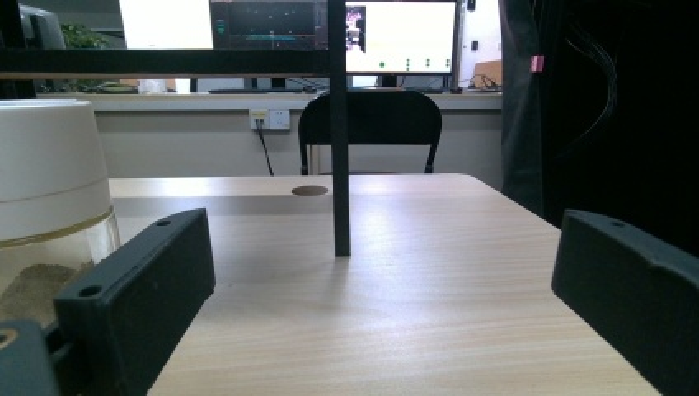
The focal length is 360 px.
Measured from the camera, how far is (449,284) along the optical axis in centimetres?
22.1

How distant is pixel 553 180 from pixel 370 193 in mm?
1097

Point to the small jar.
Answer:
[50, 205]

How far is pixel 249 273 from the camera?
23.8 cm

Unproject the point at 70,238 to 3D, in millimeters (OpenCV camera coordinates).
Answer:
(-109, 16, 139)

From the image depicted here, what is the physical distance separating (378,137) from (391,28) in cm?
97.4

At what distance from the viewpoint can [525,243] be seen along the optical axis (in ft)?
0.941

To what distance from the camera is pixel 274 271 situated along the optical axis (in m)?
0.241

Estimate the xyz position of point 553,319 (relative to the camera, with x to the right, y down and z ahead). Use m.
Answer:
(0.107, 0.064, 0.186)

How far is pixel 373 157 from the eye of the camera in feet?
4.825

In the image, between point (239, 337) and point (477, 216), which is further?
point (477, 216)

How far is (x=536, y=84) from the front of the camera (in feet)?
3.975

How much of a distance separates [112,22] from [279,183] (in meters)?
4.549

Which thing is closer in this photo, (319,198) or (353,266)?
(353,266)

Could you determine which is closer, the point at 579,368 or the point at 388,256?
the point at 579,368

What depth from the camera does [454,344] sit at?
16.8cm

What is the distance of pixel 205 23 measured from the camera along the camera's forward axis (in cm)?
341.2

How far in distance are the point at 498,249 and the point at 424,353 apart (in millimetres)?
142
